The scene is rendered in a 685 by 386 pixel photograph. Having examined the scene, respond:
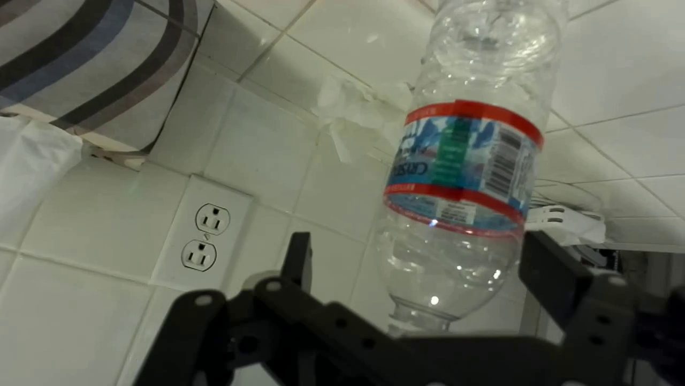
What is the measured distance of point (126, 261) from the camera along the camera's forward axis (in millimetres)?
369

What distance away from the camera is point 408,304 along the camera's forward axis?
0.163 m

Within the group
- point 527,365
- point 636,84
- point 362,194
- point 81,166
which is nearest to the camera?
point 527,365

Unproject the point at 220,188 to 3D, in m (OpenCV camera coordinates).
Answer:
(-0.132, -0.008, 0.415)

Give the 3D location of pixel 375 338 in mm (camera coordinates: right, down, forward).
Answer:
(7, 31, 87)

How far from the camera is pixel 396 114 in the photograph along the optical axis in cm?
36.1

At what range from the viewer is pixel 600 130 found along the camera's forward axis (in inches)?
12.22

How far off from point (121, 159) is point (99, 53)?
0.085 m

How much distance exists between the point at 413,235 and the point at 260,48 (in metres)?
0.256

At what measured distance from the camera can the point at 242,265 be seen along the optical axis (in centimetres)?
42.4

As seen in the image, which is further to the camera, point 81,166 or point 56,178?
point 81,166

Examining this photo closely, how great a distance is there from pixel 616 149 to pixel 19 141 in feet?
1.492

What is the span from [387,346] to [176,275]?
1.171 ft

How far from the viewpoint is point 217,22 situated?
1.061 ft

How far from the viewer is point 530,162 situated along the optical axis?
157 mm

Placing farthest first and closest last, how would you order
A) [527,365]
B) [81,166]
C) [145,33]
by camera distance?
1. [81,166]
2. [145,33]
3. [527,365]

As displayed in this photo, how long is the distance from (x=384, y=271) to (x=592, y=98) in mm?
214

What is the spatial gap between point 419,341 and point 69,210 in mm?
367

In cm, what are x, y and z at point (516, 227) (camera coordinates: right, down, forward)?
(6.7, 1.2, 15.4)

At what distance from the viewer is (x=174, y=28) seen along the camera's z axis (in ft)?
0.943

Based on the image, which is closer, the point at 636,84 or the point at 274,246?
the point at 636,84

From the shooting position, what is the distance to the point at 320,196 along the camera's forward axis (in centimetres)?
47.5

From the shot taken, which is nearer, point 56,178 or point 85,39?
point 85,39
